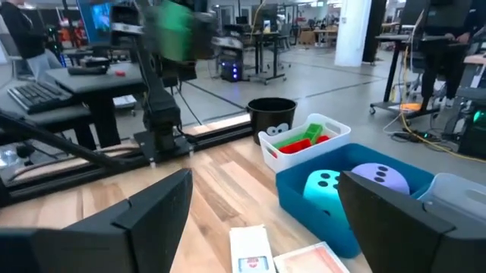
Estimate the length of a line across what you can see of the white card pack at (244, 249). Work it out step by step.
True span ~ 6.2 cm
Opposite edges: (230, 251), (270, 248)
Span in the image = sqrt((270 - 230)**2 + (251 - 248)**2) = 40 px
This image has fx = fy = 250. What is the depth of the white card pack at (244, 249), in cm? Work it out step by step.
Depth = focal length * true span / span in the image = 250 * 6.2 / 40 = 38.8 cm
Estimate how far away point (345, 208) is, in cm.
10.1
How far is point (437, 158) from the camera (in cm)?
233.0
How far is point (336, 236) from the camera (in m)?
0.375
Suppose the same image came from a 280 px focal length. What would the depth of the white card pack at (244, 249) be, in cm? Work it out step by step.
Depth = focal length * true span / span in the image = 280 * 6.2 / 40 = 43.4 cm
